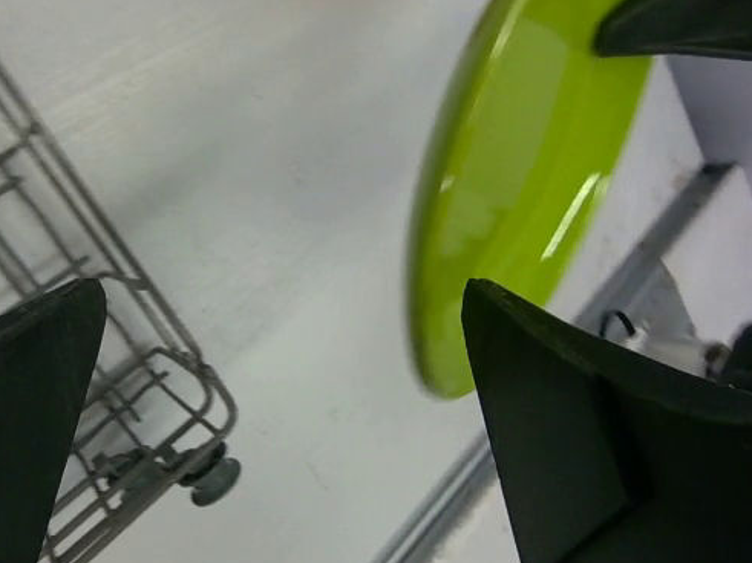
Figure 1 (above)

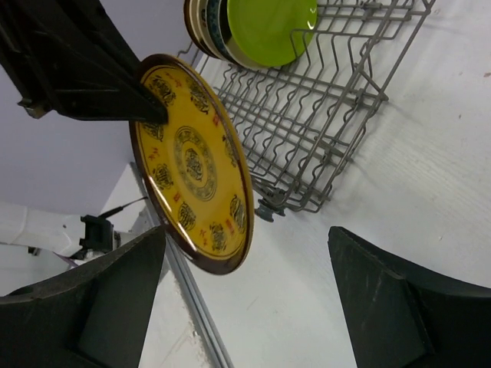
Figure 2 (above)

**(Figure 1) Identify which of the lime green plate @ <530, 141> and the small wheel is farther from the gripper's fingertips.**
small wheel

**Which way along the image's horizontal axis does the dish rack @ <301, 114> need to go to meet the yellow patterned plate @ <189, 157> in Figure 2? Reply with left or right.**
left

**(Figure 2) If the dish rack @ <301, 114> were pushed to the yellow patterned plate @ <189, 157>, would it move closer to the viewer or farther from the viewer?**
closer

